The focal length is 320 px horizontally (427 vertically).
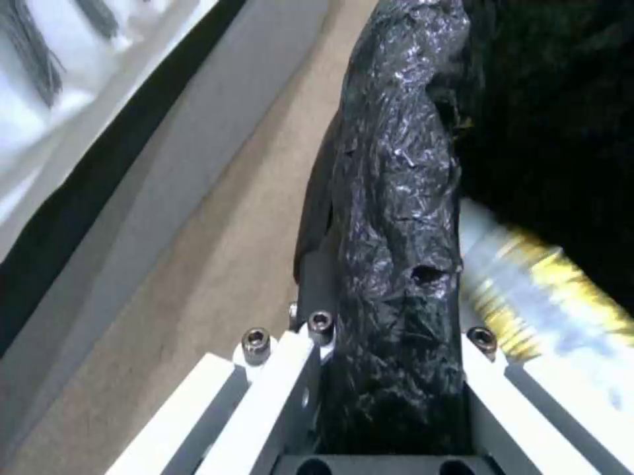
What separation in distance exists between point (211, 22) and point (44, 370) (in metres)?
0.444

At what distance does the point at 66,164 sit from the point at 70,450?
12.97 inches

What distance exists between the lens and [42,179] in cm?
28.2

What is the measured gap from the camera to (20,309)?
1.046 feet

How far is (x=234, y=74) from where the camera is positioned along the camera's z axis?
22.53 inches

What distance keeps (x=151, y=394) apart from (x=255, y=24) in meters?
0.493

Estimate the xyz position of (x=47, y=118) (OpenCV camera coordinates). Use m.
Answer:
(-0.223, -0.076, 0.262)

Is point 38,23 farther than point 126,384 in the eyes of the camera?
No

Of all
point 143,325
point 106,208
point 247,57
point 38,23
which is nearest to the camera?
point 38,23

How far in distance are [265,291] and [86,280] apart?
0.833 feet

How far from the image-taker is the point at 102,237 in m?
0.453

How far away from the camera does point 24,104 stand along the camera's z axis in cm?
24.4

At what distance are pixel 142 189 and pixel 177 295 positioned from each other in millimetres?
142

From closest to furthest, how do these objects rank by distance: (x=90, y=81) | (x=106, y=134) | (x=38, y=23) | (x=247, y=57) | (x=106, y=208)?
(x=38, y=23)
(x=90, y=81)
(x=106, y=134)
(x=106, y=208)
(x=247, y=57)

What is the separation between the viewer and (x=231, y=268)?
0.552 metres

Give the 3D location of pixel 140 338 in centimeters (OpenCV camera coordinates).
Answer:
(-28.4, 11.6, 51.1)

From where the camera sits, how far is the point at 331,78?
0.745 meters

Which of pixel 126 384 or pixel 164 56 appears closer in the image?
pixel 164 56

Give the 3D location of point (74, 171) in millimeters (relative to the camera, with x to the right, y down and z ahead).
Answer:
(-259, -55, 338)

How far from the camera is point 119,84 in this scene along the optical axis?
327 mm

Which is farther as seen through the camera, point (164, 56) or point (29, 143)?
point (164, 56)

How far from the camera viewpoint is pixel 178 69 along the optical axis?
1.471 ft

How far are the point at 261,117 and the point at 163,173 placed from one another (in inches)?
9.86
